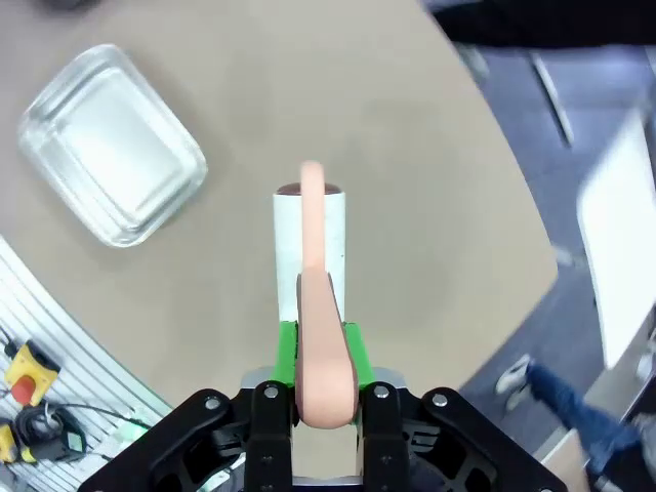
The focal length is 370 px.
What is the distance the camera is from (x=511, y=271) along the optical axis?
553 millimetres

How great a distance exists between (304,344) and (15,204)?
40.6 centimetres

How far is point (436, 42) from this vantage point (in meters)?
0.427

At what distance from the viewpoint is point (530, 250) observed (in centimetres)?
55.8

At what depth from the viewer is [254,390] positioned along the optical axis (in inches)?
4.28

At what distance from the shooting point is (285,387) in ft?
0.357

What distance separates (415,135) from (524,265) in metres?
0.296

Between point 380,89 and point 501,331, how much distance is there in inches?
17.07

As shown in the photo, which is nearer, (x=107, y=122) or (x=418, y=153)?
(x=107, y=122)

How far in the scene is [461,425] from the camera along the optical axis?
0.091 metres

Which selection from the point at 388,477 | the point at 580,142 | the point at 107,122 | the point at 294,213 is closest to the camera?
the point at 388,477

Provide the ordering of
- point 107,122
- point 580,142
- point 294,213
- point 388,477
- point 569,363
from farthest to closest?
1. point 569,363
2. point 580,142
3. point 107,122
4. point 294,213
5. point 388,477

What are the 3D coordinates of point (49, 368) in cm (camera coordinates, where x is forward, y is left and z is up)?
(47.1, 46.3, -19.0)

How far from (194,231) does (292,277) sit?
223mm

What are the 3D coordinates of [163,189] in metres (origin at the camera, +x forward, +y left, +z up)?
(0.367, 0.178, 0.069)

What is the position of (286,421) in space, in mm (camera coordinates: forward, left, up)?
(95, 12, -46)

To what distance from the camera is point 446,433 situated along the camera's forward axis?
94 mm

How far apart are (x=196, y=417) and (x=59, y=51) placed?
0.426 meters

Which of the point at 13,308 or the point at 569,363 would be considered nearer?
the point at 13,308

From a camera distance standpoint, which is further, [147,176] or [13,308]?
[13,308]

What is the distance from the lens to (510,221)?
1.737 ft

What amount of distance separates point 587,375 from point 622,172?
90.25 inches

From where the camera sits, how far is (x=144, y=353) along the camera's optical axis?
1.311 ft
